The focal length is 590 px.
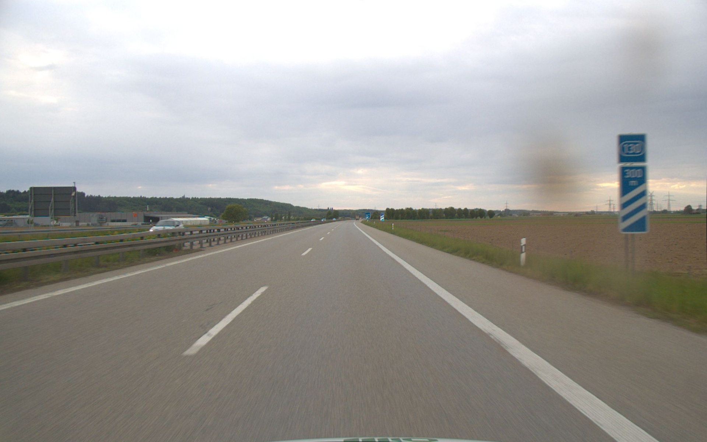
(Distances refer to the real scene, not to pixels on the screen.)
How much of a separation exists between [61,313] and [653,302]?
1006 centimetres

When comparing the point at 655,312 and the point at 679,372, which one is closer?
the point at 679,372

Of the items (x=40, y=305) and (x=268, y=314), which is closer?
(x=268, y=314)

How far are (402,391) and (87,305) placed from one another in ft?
23.0

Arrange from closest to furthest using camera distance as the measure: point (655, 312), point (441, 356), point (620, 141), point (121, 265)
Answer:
point (441, 356) < point (655, 312) < point (620, 141) < point (121, 265)

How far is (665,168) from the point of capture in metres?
13.5

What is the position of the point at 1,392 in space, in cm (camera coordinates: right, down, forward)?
(-306, 143, 508)

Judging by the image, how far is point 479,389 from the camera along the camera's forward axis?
541 centimetres

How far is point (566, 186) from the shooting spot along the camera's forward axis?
14.1m

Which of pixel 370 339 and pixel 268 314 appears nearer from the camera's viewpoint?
pixel 370 339

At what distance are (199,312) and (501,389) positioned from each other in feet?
18.4

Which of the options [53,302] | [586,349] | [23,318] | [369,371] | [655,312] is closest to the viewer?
[369,371]

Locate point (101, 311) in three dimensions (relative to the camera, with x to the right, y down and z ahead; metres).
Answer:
(-4.18, 1.45, 9.62)

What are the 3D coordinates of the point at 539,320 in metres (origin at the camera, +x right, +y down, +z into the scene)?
(2.81, 1.53, 9.27)

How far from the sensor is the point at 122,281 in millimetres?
13921

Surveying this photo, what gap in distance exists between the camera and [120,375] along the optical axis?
5704 mm

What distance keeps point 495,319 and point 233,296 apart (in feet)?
16.7

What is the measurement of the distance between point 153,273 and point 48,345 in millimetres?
9037

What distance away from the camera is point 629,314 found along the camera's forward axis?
32.8 feet

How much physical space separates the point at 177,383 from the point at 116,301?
5.90 meters

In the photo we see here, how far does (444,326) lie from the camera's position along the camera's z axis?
869cm

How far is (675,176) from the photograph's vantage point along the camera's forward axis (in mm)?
13420

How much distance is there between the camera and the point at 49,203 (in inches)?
1997
